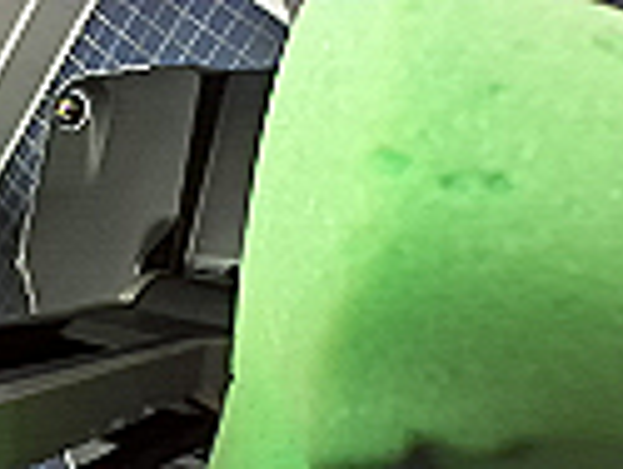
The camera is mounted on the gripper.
Query: How far is the surface at (77, 217) from where the picture was taken?
A. 0.280 meters B. 0.152 meters C. 0.957 meters D. 0.518 meters
Result: D
Query: Could you estimate how far the surface at (92, 256) is from the camera?
A. 0.223 meters B. 0.497 meters C. 0.333 meters D. 0.744 meters
Result: B
Query: Please determine how far apart the surface at (97, 291) and the surface at (147, 246) are.
A. 0.166 meters B. 0.101 meters C. 0.272 meters
Result: B
